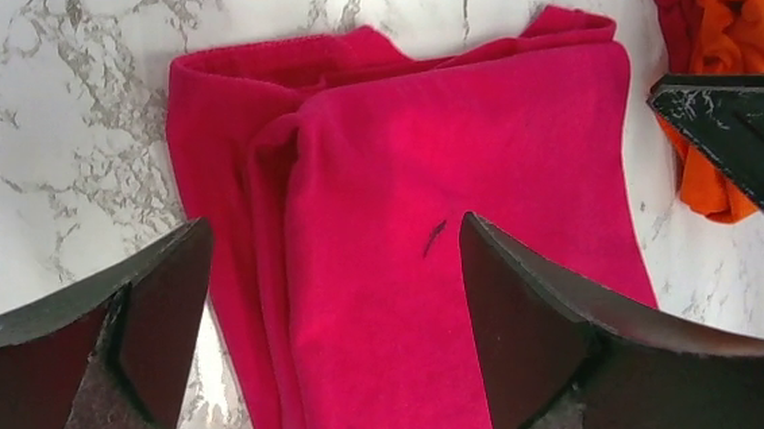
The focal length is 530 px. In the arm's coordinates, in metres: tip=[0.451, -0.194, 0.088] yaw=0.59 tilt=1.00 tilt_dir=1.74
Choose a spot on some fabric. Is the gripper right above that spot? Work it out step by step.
Fabric: pixel (336, 157)
Going straight down, the gripper lands at: (266, 217)
Offset right in the image ≈ 0.028 m
Offset up in the image ≈ 0.021 m
Image right, in the arm's axes = (cos(yaw), sin(yaw)) = (cos(0.59), sin(0.59)) = (0.831, 0.556)
Image up, in the arm's axes = (-sin(yaw), cos(yaw)) = (-0.556, 0.831)
Move = offset right * image right + offset up * image up = 0.028 * (0.831, 0.556) + 0.021 * (-0.556, 0.831) = (0.012, 0.033) m
New position = tip + move = (0.451, -0.194) + (0.012, 0.033) = (0.463, -0.161) m
Length of the move = sqrt(0.012^2 + 0.033^2) = 0.035 m
Lined up (within 0.02 m)? 0.035 >= 0.02, so no
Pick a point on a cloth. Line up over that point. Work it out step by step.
Cloth: pixel (729, 42)
Going straight down, the gripper lands at: (266, 217)
Offset right in the image ≈ 0.322 m
Offset up in the image ≈ 0.098 m
Image right, in the arm's axes = (cos(yaw), sin(yaw)) = (cos(0.59), sin(0.59)) = (0.831, 0.556)
Image up, in the arm's axes = (-sin(yaw), cos(yaw)) = (-0.556, 0.831)
Move = offset right * image right + offset up * image up = 0.322 * (0.831, 0.556) + 0.098 * (-0.556, 0.831) = (0.213, 0.260) m
New position = tip + move = (0.451, -0.194) + (0.213, 0.260) = (0.664, 0.066) m
Length of the move = sqrt(0.213^2 + 0.260^2) = 0.336 m
Lined up to begin with (within 0.02 m)? 0.336 >= 0.02, so no
